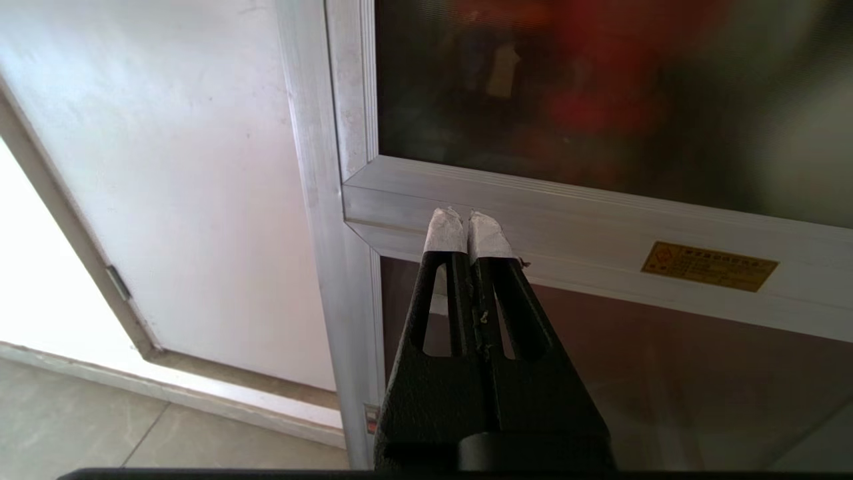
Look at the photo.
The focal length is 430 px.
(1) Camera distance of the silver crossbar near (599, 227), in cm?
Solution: 33.1 centimetres
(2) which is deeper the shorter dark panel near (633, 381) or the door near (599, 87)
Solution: The shorter dark panel
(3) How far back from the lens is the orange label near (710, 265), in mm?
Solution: 326 millimetres
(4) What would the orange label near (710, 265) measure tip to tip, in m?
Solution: 0.087 metres
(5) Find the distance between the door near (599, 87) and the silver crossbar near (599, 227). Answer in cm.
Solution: 10.6 centimetres
